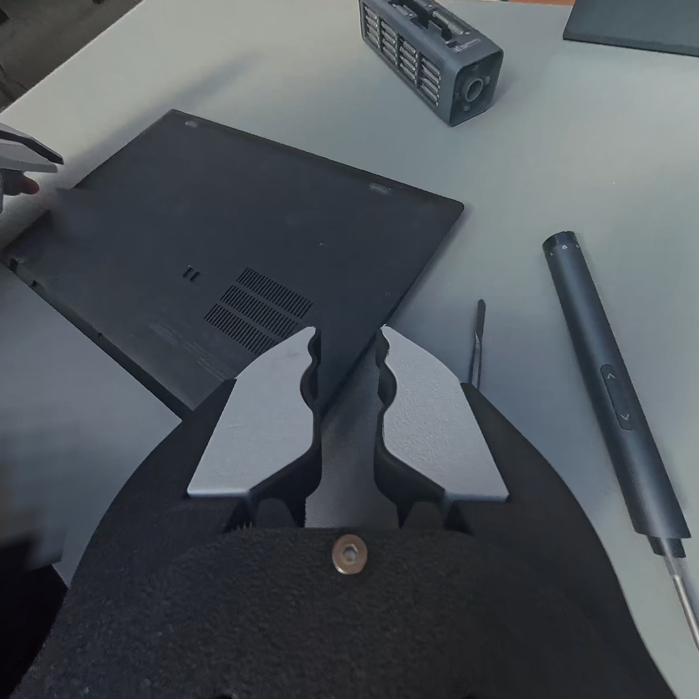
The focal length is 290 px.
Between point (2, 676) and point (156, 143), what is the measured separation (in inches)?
14.91

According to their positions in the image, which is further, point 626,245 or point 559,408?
point 626,245

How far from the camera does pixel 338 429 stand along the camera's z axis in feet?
0.543

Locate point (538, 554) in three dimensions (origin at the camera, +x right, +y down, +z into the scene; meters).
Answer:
(0.034, 0.037, 0.053)

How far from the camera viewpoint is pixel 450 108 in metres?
0.225

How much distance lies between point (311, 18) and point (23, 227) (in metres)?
0.386

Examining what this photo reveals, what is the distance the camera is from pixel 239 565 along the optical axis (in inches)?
1.88

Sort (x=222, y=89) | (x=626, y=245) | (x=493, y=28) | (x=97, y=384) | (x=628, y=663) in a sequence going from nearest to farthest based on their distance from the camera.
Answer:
(x=628, y=663) < (x=626, y=245) < (x=97, y=384) < (x=493, y=28) < (x=222, y=89)

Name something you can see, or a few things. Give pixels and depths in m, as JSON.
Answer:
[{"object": "dark flat panel", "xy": [635, 30], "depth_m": 0.226}, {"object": "electric screwdriver", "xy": [605, 378], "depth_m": 0.139}, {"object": "grey bit case", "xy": [427, 56], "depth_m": 0.225}, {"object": "laptop", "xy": [234, 242], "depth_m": 0.208}, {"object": "pale grey counter", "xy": [264, 75], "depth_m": 0.314}]

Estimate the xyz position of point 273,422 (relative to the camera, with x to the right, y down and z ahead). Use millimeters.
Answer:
(-20, 19, 79)

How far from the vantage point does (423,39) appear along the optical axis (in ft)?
0.735

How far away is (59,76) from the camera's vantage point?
399 mm

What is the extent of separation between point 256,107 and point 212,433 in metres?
0.348

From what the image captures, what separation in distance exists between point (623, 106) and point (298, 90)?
27.6cm

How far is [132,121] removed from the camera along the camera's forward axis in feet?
1.068

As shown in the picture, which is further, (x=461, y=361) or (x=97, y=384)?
(x=97, y=384)

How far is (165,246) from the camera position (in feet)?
0.717

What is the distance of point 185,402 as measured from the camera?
16.9cm
